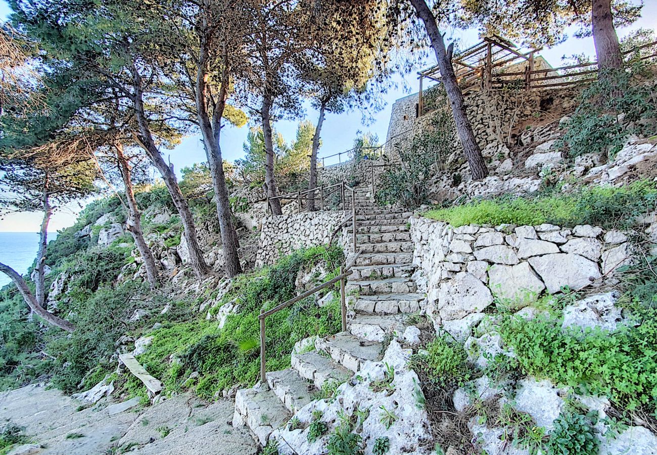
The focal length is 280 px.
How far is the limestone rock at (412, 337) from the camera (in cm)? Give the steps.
Edges: (411, 325), (411, 345)
Actual span ≈ 21.3 cm
Span in the image = 345 - 325 = 20 px
Depth = focal length · actual span / span in the image = 280 · 21.3 / 20 = 298.2 cm
